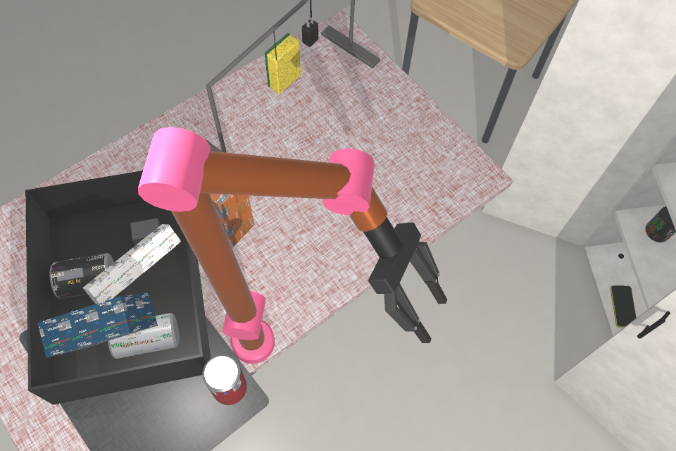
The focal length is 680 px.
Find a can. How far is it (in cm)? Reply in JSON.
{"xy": [148, 338], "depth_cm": 127.6}
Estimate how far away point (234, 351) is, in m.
1.302
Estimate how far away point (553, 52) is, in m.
2.767
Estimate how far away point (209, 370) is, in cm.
119.5
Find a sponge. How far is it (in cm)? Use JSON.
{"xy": [284, 63], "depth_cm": 143.7}
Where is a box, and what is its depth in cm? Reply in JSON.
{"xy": [97, 323], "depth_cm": 116.7}
